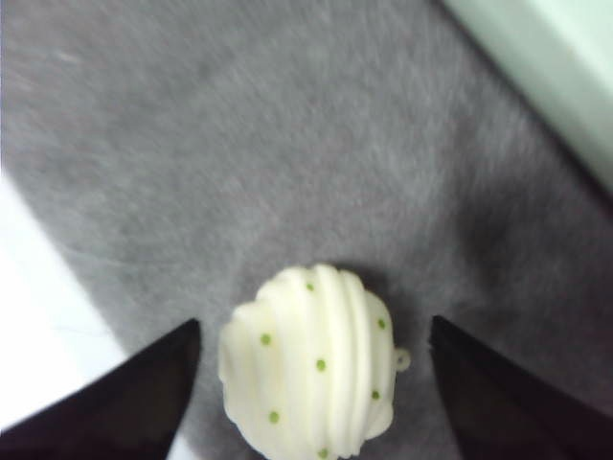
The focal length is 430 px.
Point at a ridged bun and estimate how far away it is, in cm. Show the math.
Pixel: (312, 358)
Edges: (238, 430), (385, 305)
Span in pixels = sqrt((385 - 238)^2 + (430 - 305)^2) = 193 px
Actual span ≈ 5.4 cm
Depth = focal length * actual span / span in pixels = 430 * 5.4 / 193 = 12.0 cm
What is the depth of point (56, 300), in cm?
15.0
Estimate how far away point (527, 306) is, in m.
0.143
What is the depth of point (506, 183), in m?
0.147
